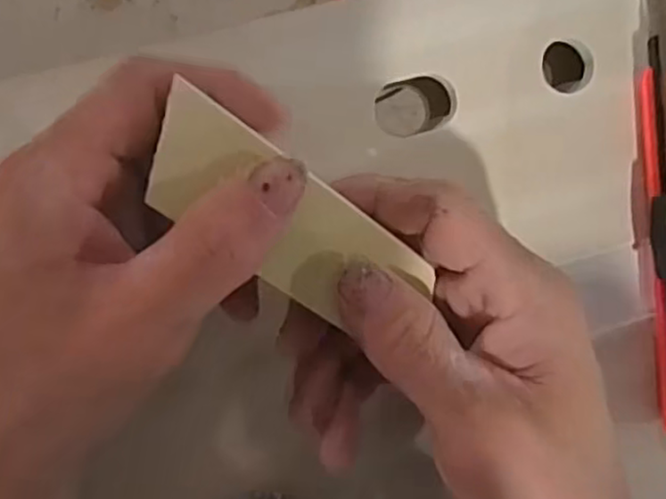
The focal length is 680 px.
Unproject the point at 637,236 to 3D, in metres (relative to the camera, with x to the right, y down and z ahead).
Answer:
(0.122, -0.006, 0.278)

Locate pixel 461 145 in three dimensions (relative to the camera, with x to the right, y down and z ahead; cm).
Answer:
(4.9, -4.1, 26.3)

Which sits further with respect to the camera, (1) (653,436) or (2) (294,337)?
(1) (653,436)

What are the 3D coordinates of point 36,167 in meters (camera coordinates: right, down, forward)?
(-0.074, -0.020, 0.166)

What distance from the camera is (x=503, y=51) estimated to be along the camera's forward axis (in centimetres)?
25.9

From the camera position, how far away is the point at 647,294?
0.914ft

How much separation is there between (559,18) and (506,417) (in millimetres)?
159

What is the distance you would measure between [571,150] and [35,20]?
3.147 feet

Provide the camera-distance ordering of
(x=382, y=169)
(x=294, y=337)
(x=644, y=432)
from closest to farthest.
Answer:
(x=294, y=337)
(x=382, y=169)
(x=644, y=432)

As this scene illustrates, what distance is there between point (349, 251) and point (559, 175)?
0.116m

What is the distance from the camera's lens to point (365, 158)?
0.255m

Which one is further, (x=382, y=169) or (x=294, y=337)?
(x=382, y=169)

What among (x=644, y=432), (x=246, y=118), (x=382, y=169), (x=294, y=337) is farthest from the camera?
(x=644, y=432)

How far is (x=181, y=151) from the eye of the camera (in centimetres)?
17.5

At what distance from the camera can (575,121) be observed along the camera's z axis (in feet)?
0.885

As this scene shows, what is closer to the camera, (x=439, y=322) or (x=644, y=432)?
(x=439, y=322)

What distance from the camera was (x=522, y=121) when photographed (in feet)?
0.875

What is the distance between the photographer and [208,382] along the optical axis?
24.9 centimetres

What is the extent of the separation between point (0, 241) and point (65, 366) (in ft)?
0.120

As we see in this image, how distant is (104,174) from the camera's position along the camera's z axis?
17.4 centimetres

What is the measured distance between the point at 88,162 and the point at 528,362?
0.428 feet

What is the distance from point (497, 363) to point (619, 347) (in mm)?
107

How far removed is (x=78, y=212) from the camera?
0.558ft
